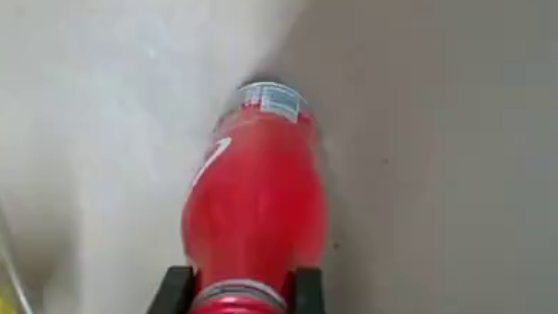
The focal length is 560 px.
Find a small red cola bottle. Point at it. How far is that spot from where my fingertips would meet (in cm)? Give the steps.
Where the fingertips would meet: pixel (246, 298), depth ≈ 15.6 cm
Small red cola bottle: pixel (255, 216), depth ≈ 16.7 cm
Forward = object depth - fingertip depth = 16.7 - 15.6 = 1.1 cm
Right of the fingertips ≈ 0.2 cm
Down from the fingertips ≈ -2.1 cm
Distance = sqrt(forward^2 + right^2 + down^2) = sqrt(1.1^2 + 0.2^2 + (-2.1)^2) = 2.4 cm
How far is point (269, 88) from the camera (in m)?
0.282
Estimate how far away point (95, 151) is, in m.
0.321
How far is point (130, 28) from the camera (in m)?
0.299
